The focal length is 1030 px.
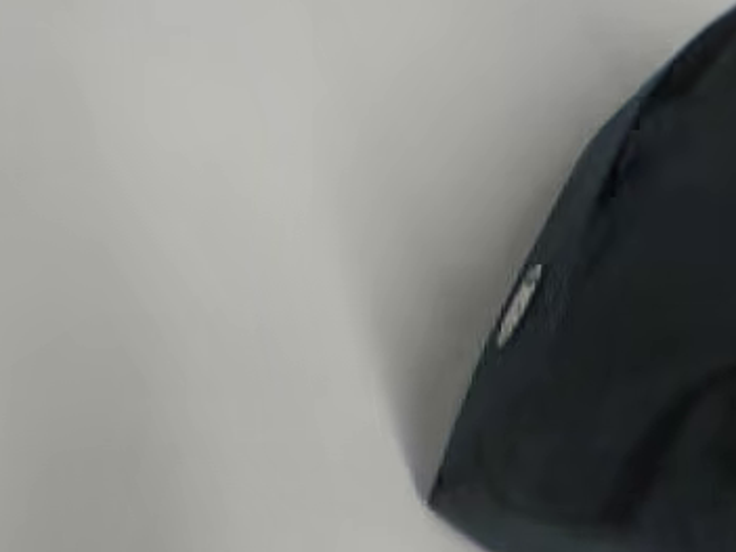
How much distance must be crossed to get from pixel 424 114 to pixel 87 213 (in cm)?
16.1

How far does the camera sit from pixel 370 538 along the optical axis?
0.397 metres

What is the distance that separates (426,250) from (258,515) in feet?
0.450

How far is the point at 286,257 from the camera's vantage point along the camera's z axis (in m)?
0.453

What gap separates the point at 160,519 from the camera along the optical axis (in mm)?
401

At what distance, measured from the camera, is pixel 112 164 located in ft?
1.544

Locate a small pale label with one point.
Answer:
(518, 303)

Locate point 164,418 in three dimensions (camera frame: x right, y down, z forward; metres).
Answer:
(-0.083, 0.058, 0.419)

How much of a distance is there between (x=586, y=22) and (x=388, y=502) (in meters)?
0.259

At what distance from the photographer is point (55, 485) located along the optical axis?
0.407 m

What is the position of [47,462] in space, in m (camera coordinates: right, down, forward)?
(-0.128, 0.075, 0.411)

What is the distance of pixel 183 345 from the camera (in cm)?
43.3

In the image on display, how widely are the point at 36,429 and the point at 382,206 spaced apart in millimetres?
176

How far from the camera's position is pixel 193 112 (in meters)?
0.483

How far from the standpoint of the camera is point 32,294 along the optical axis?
0.442 m
